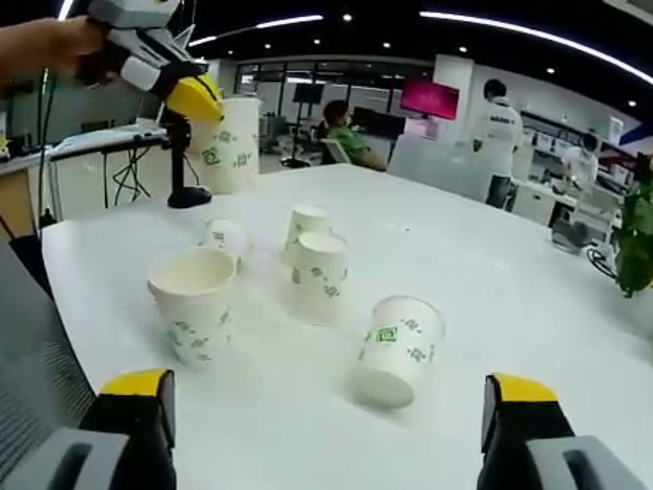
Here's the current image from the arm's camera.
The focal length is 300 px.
Input: Need depth of the tipped cup at column 394, row 350 from the camera.
(A) 0.4 feet
(B) 0.7 feet
Output: (B)
Input: Tell me the distance from the viewpoint to point column 309, row 12.
(A) 18.2 feet
(B) 28.7 feet
(C) 45.2 feet
(D) 11.6 feet
Output: (D)
Input: Along the viewing direction, how far away is point column 582, row 208?
(A) 4.4 feet
(B) 6.6 feet
Output: (B)
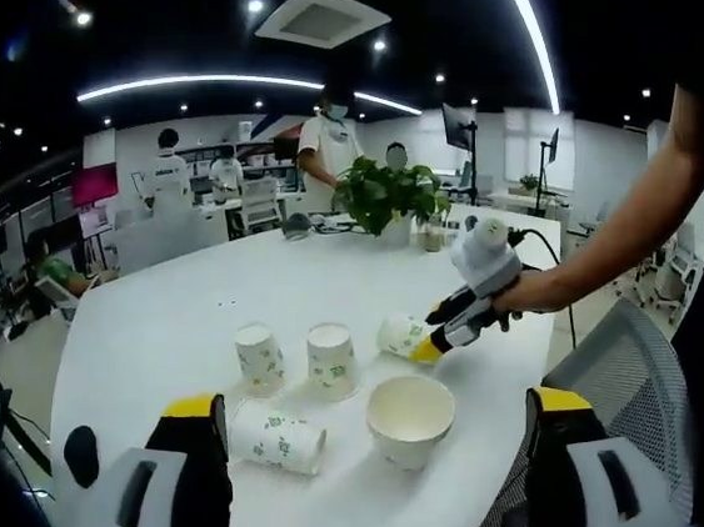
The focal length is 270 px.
Input: Need depth of the white table at column 344, row 266 from the camera.
(A) 1.3 feet
(B) 4.8 feet
(C) 2.5 feet
Output: (C)
Input: Tell me the distance from the viewpoint to point column 188, row 88.
(A) 10.4 feet
(B) 28.9 feet
(C) 6.2 feet
(D) 17.3 feet
Output: (A)
Input: Along the viewing direction, how far away is point column 465, row 329?
(A) 3.4 feet
(B) 2.2 feet
(C) 0.9 feet
(D) 1.4 feet
Output: (C)
